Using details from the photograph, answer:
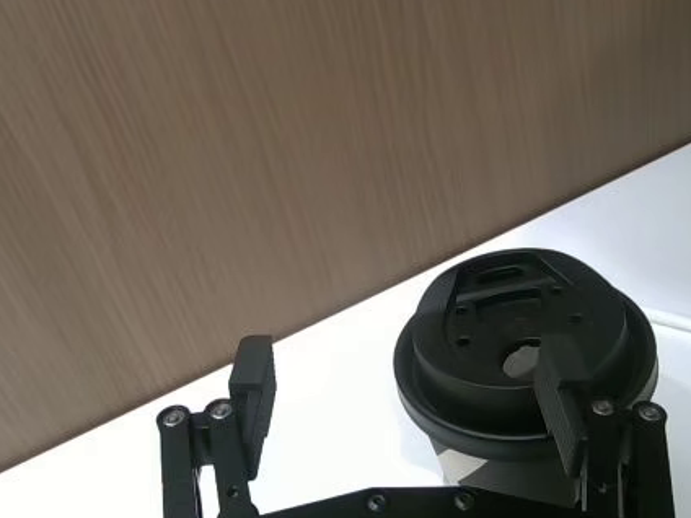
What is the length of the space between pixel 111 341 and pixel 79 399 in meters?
0.042

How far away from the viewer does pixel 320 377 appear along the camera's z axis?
394mm

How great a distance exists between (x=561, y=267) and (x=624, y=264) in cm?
19.7

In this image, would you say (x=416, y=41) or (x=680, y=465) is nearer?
(x=680, y=465)

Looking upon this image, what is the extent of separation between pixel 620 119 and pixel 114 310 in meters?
0.380

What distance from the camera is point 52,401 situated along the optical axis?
38.7 centimetres

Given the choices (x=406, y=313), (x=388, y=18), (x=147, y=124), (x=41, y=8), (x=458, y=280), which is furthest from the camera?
(x=406, y=313)

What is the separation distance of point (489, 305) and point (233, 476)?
0.380 ft

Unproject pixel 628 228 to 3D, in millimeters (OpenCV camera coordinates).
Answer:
(194, -21, 429)

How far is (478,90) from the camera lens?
1.353 feet

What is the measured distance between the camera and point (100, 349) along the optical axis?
38.5cm

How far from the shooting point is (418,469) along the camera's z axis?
1.039 feet

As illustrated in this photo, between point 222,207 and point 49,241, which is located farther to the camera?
point 222,207

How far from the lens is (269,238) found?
399mm

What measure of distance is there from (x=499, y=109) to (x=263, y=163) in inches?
6.54

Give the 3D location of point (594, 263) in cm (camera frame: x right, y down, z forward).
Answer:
(16.2, 0.3, 40.9)

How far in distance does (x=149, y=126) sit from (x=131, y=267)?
0.083 m

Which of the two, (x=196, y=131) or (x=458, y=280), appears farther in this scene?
(x=196, y=131)

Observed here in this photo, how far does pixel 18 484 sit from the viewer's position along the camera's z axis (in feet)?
1.251

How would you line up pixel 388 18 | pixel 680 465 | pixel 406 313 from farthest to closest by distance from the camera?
pixel 406 313
pixel 388 18
pixel 680 465

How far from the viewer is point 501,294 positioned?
22.9cm

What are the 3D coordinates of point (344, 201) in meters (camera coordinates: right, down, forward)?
(0.000, -0.037, 0.408)

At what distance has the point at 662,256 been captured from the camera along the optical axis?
396 mm
